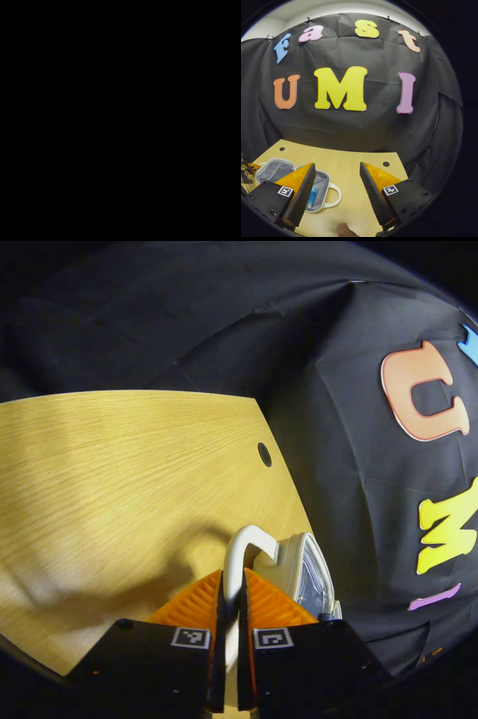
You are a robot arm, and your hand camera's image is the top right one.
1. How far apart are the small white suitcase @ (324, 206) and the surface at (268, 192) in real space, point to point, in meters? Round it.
0.46 m
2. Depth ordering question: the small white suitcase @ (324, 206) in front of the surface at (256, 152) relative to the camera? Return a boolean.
True
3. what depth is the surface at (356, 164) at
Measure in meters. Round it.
0.68 m
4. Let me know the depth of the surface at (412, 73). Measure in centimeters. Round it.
64 cm
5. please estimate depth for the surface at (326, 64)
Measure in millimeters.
632 mm
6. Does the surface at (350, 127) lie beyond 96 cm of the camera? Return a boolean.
False
